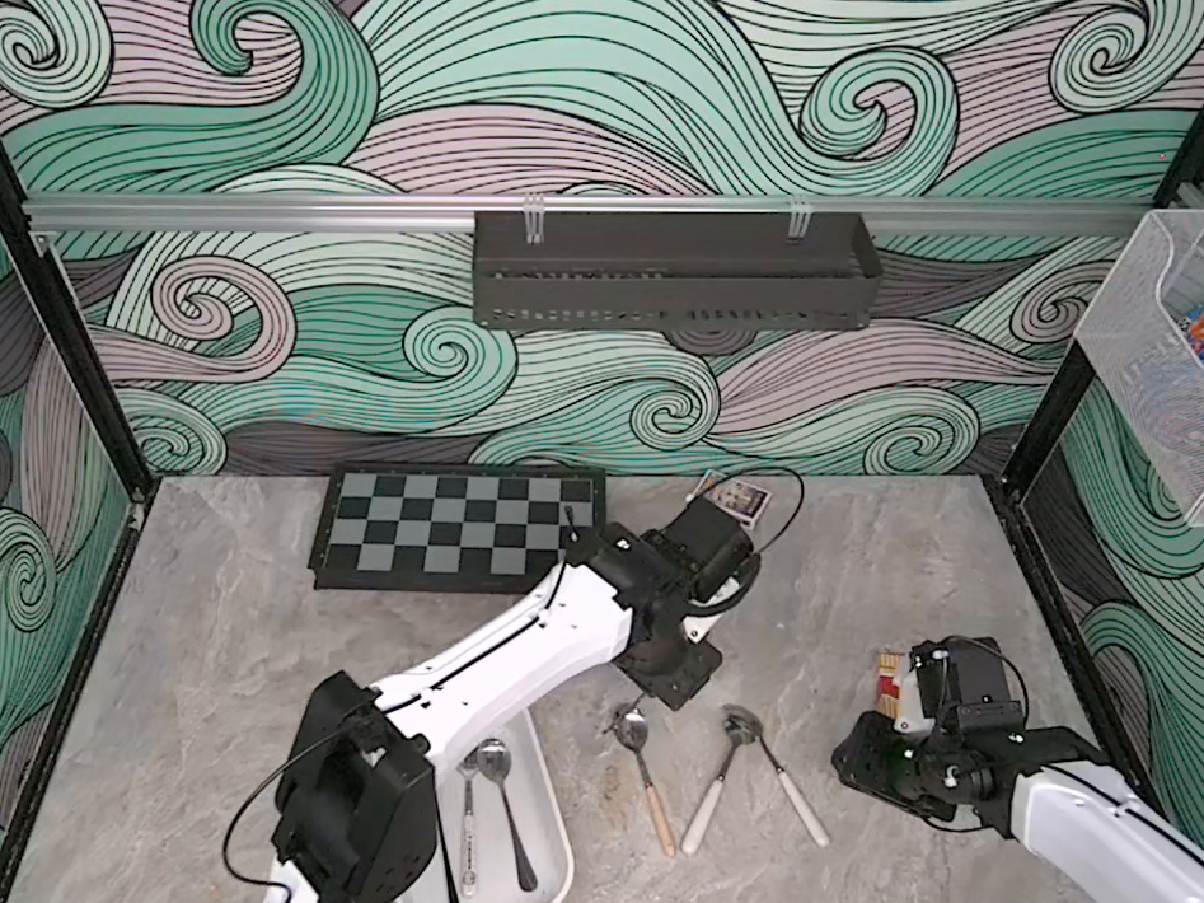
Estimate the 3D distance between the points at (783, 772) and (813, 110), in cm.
66.5
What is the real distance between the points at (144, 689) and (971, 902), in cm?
88.5
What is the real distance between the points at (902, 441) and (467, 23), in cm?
75.8
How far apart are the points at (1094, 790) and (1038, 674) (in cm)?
51.9
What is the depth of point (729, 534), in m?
0.718
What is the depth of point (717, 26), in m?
0.853
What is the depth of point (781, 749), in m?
0.984
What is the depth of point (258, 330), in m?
1.108
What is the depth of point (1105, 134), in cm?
93.2
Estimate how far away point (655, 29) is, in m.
0.854
